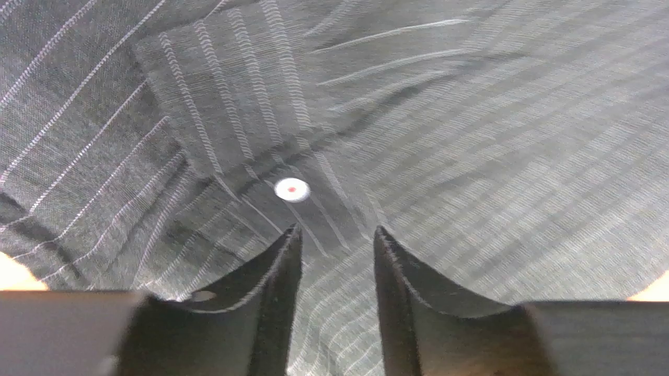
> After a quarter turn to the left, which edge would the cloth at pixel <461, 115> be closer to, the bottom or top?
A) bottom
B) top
B
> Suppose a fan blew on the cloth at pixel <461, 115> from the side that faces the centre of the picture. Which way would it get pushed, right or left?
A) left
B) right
B
